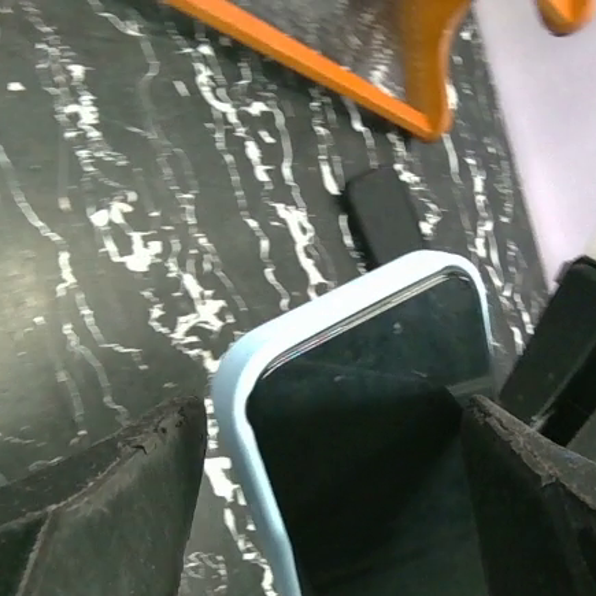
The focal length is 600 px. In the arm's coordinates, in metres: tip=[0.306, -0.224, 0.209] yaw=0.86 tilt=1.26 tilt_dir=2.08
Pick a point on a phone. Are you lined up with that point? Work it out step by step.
Phone: at (344, 382)
Where the gripper would land if lowered vertically: (330, 405)
Gap right in the image ≈ -0.014 m, after correcting for the viewing angle (in raw pixels, the point is right of the landing spot)
Gap up in the image ≈ 0.002 m
Image right, in the arm's axes = (cos(yaw), sin(yaw)) = (cos(0.86), sin(0.86)) = (0.652, 0.758)
Image up, in the arm's axes = (-sin(yaw), cos(yaw)) = (-0.758, 0.652)
Move = gap right × image right + gap up × image up = -0.014 × (0.652, 0.758) + 0.002 × (-0.758, 0.652) = (-0.011, -0.009) m
Target = tip + move = (0.306, -0.224) + (-0.011, -0.009) = (0.295, -0.233) m
Distance to move = √((-0.011)² + (-0.009)²) = 0.014 m
Lined up (within 0.02 m)? 0.014 < 0.02, so yes
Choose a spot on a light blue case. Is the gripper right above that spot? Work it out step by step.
Light blue case: at (421, 266)
Where the gripper would land if lowered vertically: (330, 405)
Gap right in the image ≈ 0.000 m
Gap up in the image ≈ 0.030 m
Image right, in the arm's axes = (cos(yaw), sin(yaw)) = (cos(0.86), sin(0.86)) = (0.652, 0.758)
Image up, in the arm's axes = (-sin(yaw), cos(yaw)) = (-0.758, 0.652)
Move = gap right × image right + gap up × image up = 0.000 × (0.652, 0.758) + 0.030 × (-0.758, 0.652) = (-0.023, 0.020) m
Target = tip + move = (0.306, -0.224) + (-0.023, 0.020) = (0.283, -0.204) m
Distance to move = √((-0.023)² + 0.020²) = 0.030 m
Lined up (within 0.02 m)? 0.030 ≥ 0.02, so no
